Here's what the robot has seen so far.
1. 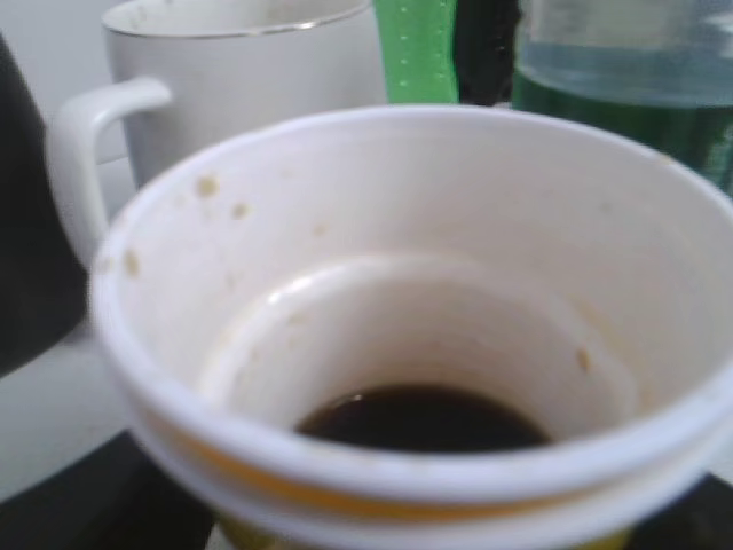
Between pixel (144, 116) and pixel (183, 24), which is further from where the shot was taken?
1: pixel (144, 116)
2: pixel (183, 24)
2
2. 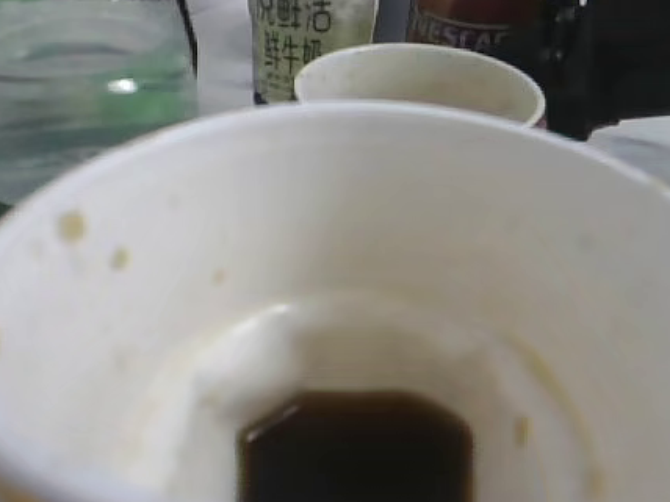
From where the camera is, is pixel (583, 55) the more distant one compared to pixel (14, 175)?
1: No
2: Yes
2
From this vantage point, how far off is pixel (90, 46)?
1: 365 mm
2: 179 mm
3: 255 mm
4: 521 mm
2
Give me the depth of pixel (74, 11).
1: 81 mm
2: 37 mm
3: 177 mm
3
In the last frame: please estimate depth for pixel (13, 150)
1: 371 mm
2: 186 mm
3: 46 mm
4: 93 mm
2
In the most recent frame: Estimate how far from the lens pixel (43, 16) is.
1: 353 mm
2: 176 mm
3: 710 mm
2
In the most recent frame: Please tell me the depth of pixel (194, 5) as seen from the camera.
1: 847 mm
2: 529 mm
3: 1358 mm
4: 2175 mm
2
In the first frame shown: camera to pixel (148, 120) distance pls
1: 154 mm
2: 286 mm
1
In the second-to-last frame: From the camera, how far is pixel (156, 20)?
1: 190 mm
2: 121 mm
1
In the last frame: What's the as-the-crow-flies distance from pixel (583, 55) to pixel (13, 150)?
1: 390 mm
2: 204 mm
2
